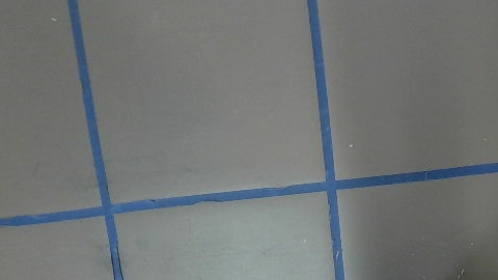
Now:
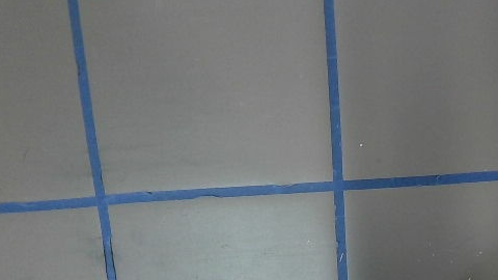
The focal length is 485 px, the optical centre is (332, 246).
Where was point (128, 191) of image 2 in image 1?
[132, 200]
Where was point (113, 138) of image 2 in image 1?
[117, 150]
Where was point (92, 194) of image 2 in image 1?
[99, 204]
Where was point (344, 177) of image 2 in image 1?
[337, 177]
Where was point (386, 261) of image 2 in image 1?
[381, 257]
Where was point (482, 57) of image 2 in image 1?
[463, 57]
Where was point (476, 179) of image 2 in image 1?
[464, 174]
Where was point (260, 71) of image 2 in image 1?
[253, 80]
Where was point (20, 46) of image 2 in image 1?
[29, 69]
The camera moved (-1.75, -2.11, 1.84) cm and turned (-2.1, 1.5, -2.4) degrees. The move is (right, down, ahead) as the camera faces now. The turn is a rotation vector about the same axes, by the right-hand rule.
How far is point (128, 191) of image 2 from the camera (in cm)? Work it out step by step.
Match in image 1: (132, 200)
Lens distortion: small
Without the rotation = (132, 200) rotated by (2.1, -1.5, 2.4) degrees = (119, 173)
Shift in y = 173 − 191 = -18 px
Pixels from centre = 173 − 246 = -73 px
Depth = (focal length × move down − pixels from centre × move ahead) / shift = (485 × (-2.11) − (-73) × 1.84) / (-18) = (-1023.35 − (-134.32)) / (-18) = -889.03 / (-18) = 49.4 cm
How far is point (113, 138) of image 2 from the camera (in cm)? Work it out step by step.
Match in image 1: (117, 150)
Lens distortion: small
Without the rotation = (117, 150) rotated by (2.1, -1.5, 2.4) degrees = (104, 121)
Shift in y = 121 − 138 = -17 px
Pixels from centre = 121 − 246 = -125 px
Depth = (focal length × move down − pixels from centre × move ahead) / shift = (485 × (-2.11) − (-125) × 1.84) / (-17) = (-1023.35 − (-230)) / (-17) = -793.35 / (-17) = 46.7 cm
